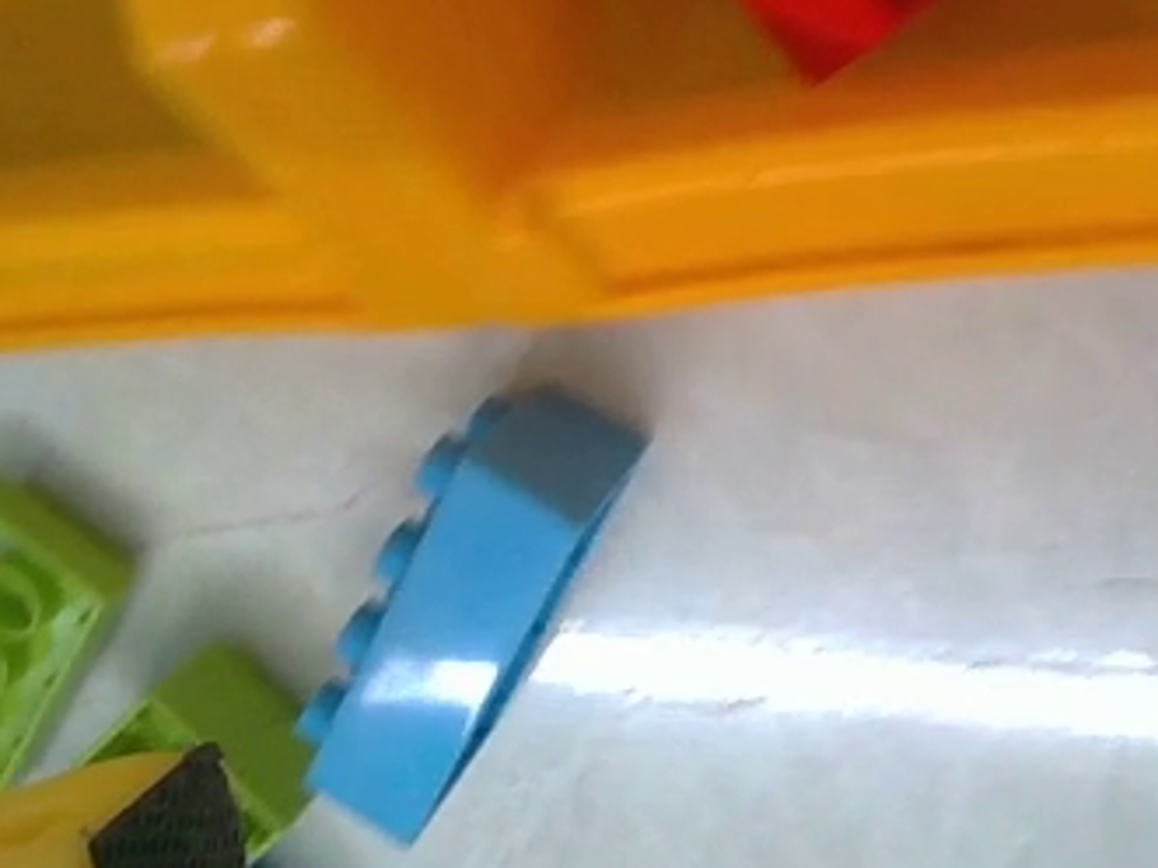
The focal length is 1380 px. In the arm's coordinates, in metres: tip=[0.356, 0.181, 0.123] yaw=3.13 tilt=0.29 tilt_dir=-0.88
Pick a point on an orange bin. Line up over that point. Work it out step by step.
Orange bin: pixel (407, 68)
Going straight down, the gripper lands at: (919, 365)
Offset right in the picture: about -0.045 m
Offset up in the picture: about 0.047 m
Picture right, in the arm's axes = (cos(yaw), sin(yaw)) = (cos(3.13), sin(3.13)) = (-1.000, 0.012)
Picture up, in the arm's axes = (-sin(yaw), cos(yaw)) = (-0.012, -1.000)
Move = offset right * picture right + offset up * picture up = -0.045 * (-1.000, 0.012) + 0.047 * (-0.012, -1.000) = (0.044, -0.048) m
Target = tip + move = (0.356, 0.181) + (0.044, -0.048) = (0.400, 0.133) m
Distance to move = sqrt(0.044^2 + (-0.048)^2) = 0.065 m
Lined up to begin with (within 0.02 m)? 0.065 >= 0.02, so no
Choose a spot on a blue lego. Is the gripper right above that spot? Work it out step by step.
Blue lego: pixel (526, 488)
Going straight down, the gripper lands at: (919, 365)
Offset right in the picture: about -0.050 m
Offset up in the picture: about -0.011 m
Picture right, in the arm's axes = (cos(yaw), sin(yaw)) = (cos(3.13), sin(3.13)) = (-1.000, 0.012)
Picture up, in the arm's axes = (-sin(yaw), cos(yaw)) = (-0.012, -1.000)
Move = offset right * picture right + offset up * picture up = -0.050 * (-1.000, 0.012) + (-0.011) * (-0.012, -1.000) = (0.050, 0.010) m
Target = tip + move = (0.356, 0.181) + (0.050, 0.010) = (0.406, 0.191) m
Distance to move = sqrt(0.050^2 + 0.010^2) = 0.051 m
Lined up (within 0.02 m)? 0.051 >= 0.02, so no
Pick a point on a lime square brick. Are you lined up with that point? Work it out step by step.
Lime square brick: pixel (12, 603)
Going straight down, the gripper lands at: (919, 365)
Offset right in the picture: about -0.156 m
Offset up in the picture: about -0.048 m
Picture right, in the arm's axes = (cos(yaw), sin(yaw)) = (cos(3.13), sin(3.13)) = (-1.000, 0.012)
Picture up, in the arm's axes = (-sin(yaw), cos(yaw)) = (-0.012, -1.000)
Move = offset right * picture right + offset up * picture up = -0.156 * (-1.000, 0.012) + (-0.048) * (-0.012, -1.000) = (0.157, 0.046) m
Target = tip + move = (0.356, 0.181) + (0.157, 0.046) = (0.513, 0.227) m
Distance to move = sqrt(0.157^2 + 0.046^2) = 0.164 m
Lined up (within 0.02 m)? 0.164 >= 0.02, so no
